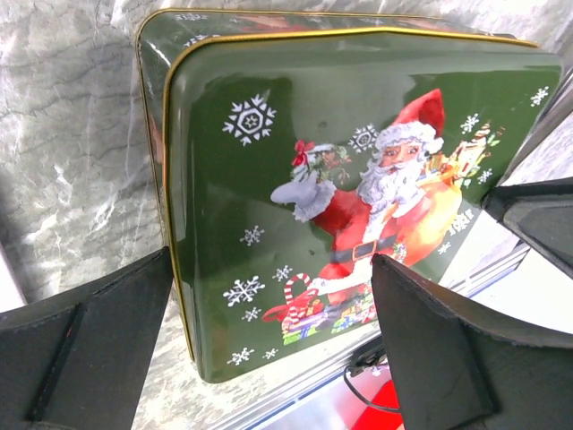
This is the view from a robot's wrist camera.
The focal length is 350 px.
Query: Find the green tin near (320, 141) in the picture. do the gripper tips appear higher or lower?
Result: lower
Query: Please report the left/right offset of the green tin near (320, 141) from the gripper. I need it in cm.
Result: 1.7 centimeters right
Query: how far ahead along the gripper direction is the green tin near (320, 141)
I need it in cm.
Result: 0.9 centimeters
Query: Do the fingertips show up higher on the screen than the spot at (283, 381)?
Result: yes
